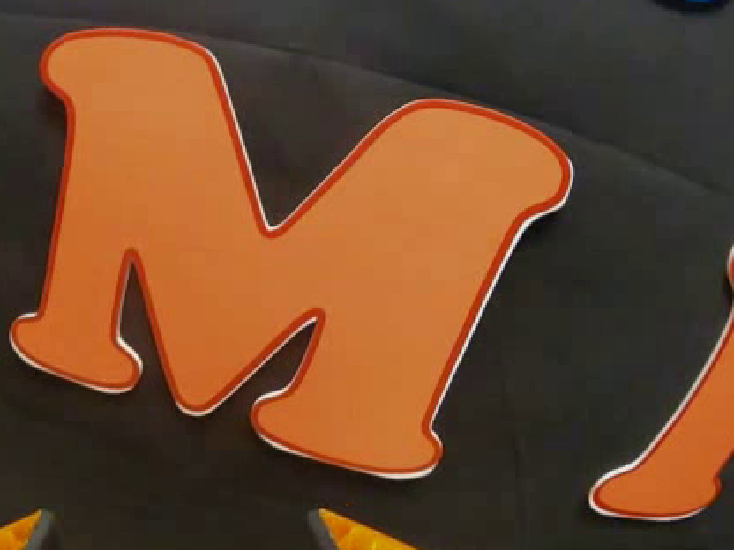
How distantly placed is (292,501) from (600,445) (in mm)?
248

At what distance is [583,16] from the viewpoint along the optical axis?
1.020ft

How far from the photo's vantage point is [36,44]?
0.318 meters

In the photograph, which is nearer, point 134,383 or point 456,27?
point 456,27

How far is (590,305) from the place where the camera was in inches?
14.07

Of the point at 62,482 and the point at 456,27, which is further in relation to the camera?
the point at 62,482

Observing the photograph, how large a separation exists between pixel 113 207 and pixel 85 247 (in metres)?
0.042

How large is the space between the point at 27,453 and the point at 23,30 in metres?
0.420

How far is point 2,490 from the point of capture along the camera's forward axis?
0.447m

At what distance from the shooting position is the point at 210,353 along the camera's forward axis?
0.370 meters

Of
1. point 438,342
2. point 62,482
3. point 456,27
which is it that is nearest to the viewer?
point 456,27

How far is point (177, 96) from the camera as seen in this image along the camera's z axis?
323 millimetres

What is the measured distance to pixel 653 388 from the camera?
37.4cm

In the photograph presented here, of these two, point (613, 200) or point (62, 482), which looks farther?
point (62, 482)

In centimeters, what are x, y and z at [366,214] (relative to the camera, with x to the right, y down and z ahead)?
(0.0, -4.1, 33.8)

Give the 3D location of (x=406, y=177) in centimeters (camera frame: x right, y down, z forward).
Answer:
(2.6, -6.5, 33.2)

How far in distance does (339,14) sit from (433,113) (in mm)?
89

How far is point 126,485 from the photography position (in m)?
0.423

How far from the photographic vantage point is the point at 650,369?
0.369 meters

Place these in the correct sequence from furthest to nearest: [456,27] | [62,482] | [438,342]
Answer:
[62,482]
[438,342]
[456,27]

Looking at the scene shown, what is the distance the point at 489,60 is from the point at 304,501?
381 mm

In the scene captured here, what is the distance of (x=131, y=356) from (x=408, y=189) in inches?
9.25

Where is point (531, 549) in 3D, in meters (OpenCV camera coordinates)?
(0.164, 0.260, 0.426)
